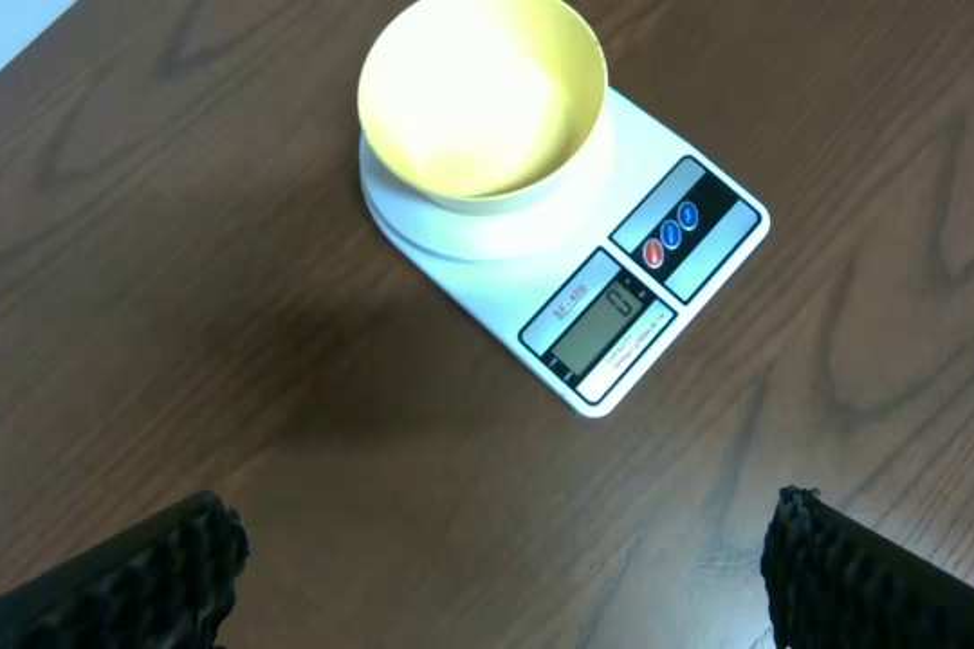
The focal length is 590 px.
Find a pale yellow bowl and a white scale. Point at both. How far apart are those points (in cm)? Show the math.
Pale yellow bowl: at (486, 69), depth ≈ 32.3 cm
White scale: at (585, 273), depth ≈ 31.3 cm
Offset across the image ≈ 12.6 cm
Depth offset = 32.3 − 31.3 = 1.0 cm
Straight-line distance = √(offset across the image² + depth offset²) = √(12.6² + 1.0²) = 12.6 cm
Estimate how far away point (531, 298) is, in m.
0.312
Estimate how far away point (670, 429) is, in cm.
30.9
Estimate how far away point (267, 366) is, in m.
0.339
